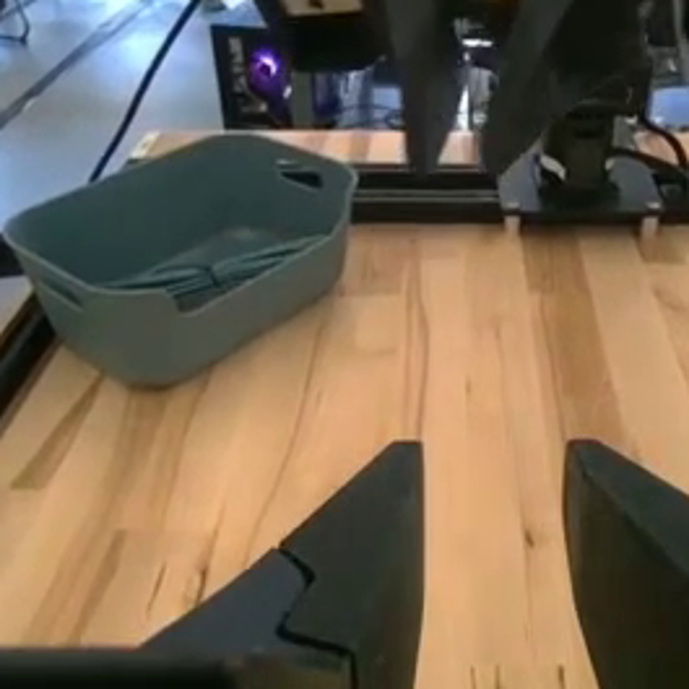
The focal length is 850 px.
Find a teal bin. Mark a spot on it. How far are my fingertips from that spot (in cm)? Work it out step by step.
Where the fingertips would meet: pixel (499, 486), depth ~ 11.0 cm
Teal bin: pixel (188, 250), depth ~ 63.1 cm
Forward = object depth - fingertip depth = 63.1 - 11.0 = 52.1 cm
Right of the fingertips ~ -18.5 cm
Down from the fingertips ~ -8.5 cm
Straight-line distance = sqrt(forward**2 + right**2 + down**2) = sqrt(52.1**2 + (-18.5)**2 + (-8.5)**2) = 55.9 cm
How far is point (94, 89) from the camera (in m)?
3.336
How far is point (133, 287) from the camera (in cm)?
59.3
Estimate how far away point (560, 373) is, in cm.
52.2
